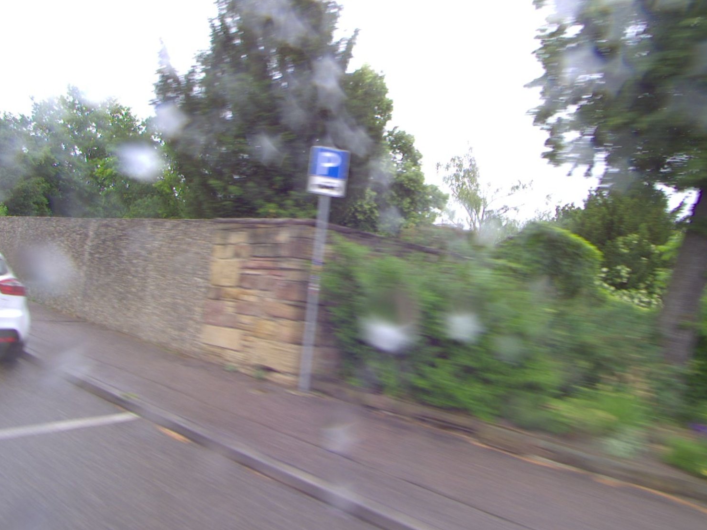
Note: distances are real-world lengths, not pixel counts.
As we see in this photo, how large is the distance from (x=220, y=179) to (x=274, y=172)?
3.98ft

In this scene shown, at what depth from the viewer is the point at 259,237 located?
6838mm

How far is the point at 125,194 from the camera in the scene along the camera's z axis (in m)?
25.0

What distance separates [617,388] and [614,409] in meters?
1.04

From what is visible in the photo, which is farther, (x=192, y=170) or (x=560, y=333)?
(x=192, y=170)

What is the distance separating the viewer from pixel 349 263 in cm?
599

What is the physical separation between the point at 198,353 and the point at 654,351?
6.70 metres

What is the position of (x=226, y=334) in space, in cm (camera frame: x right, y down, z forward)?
(-192, 101, 707)

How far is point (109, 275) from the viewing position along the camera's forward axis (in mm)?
9812

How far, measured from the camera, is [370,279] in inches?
215

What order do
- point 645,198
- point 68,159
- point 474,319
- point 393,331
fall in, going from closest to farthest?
1. point 474,319
2. point 393,331
3. point 645,198
4. point 68,159

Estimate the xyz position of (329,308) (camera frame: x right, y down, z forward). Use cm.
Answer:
(-34, 57, 641)

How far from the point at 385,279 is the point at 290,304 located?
1.34m

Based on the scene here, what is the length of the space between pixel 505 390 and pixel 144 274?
268 inches

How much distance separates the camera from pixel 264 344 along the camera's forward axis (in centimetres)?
649

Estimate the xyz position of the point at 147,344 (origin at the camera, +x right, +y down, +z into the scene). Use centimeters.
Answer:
(-369, 136, 834)

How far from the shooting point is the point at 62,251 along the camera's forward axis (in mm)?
11635

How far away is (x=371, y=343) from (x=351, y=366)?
38.7 inches

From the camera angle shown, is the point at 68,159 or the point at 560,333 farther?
the point at 68,159

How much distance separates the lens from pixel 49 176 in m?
32.7

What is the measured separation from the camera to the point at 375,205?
22.6 metres

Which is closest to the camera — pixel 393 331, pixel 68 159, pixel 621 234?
pixel 393 331

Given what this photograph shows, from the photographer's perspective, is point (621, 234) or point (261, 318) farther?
point (621, 234)
